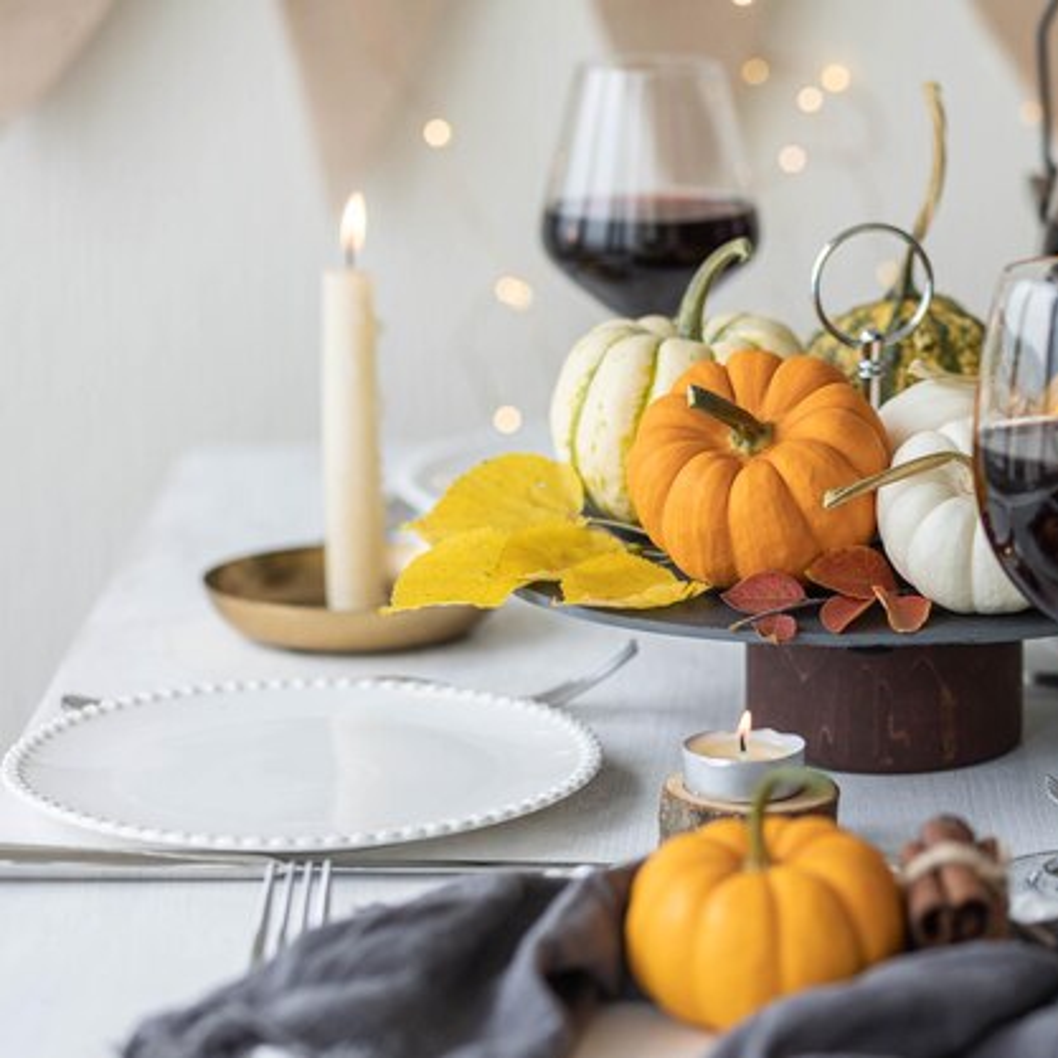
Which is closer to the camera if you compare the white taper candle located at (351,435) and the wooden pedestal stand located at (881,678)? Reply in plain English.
Comparing how far the white taper candle located at (351,435) and the wooden pedestal stand located at (881,678) are from the camera, the nearer is the wooden pedestal stand.

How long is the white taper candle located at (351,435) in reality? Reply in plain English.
The length of the white taper candle located at (351,435) is about 0.18 metres.

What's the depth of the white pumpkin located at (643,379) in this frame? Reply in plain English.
From the viewpoint of this photo, the white pumpkin located at (643,379) is 1.53 metres away.

